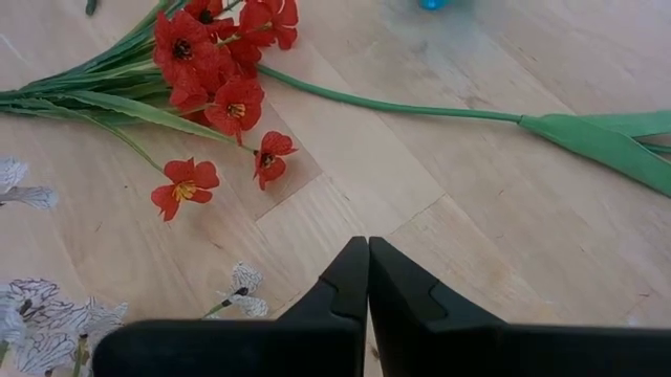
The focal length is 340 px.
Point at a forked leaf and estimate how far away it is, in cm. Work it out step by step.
Pixel: (598, 142)
Opposite edges: (595, 159), (608, 130)
Apparent size = sqrt((608 - 595)^2 + (159 - 130)^2) = 32 px
Physical size: about 1.7 cm
Depth = focal length * physical size / apparent size = 340 * 1.7 / 32 = 18.1 cm
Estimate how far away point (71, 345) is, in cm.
11.2
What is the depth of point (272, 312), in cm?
17.1
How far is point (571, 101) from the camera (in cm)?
20.2
